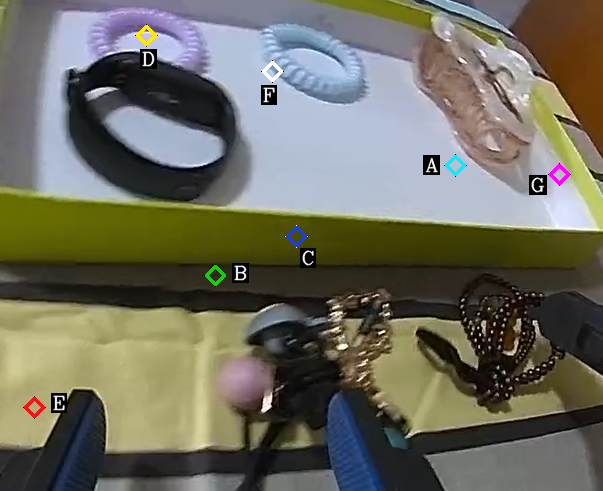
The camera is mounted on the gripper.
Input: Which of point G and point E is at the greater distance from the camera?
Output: point G
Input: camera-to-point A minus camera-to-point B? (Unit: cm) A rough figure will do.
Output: 9
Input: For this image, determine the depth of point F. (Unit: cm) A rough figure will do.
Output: 26
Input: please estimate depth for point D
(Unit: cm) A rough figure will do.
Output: 24
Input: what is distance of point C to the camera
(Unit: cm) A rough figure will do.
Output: 18
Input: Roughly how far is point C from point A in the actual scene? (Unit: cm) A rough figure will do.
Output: 13
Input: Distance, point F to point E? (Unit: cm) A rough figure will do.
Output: 18
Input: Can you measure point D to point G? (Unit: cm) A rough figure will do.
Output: 23
